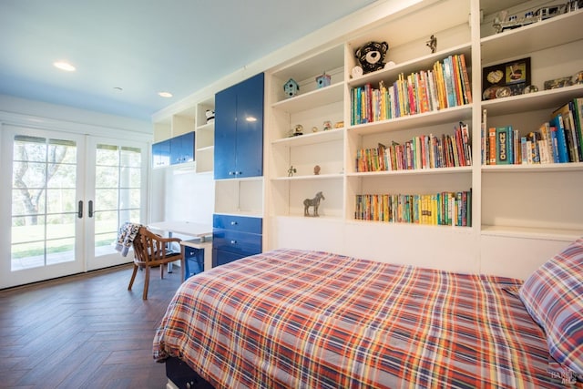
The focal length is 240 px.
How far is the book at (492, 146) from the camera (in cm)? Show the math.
Edges: (492, 127), (492, 164)
True size: about 21.6 cm
Apparent size = 164 - 127 = 37 px
Distance = focal length * true size / apparent size = 240 * 21.6 / 37 = 140.1 cm
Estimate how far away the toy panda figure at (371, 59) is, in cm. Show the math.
Edges: (354, 52), (387, 51)
True size: about 25.2 cm
Apparent size = sqrt((387 - 354)^2 + (52 - 51)^2) = 33 px
Distance = focal length * true size / apparent size = 240 * 25.2 / 33 = 183.3 cm
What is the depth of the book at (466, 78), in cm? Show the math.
Edges: (462, 54), (469, 103)
True size: about 30.5 cm
Apparent size = sqrt((469 - 462)^2 + (103 - 54)^2) = 49 px
Distance = focal length * true size / apparent size = 240 * 30.5 / 49 = 149.4 cm
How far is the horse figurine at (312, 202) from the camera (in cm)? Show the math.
Edges: (317, 192), (317, 216)
True size: about 22.4 cm
Apparent size = 216 - 192 = 24 px
Distance = focal length * true size / apparent size = 240 * 22.4 / 24 = 224.0 cm
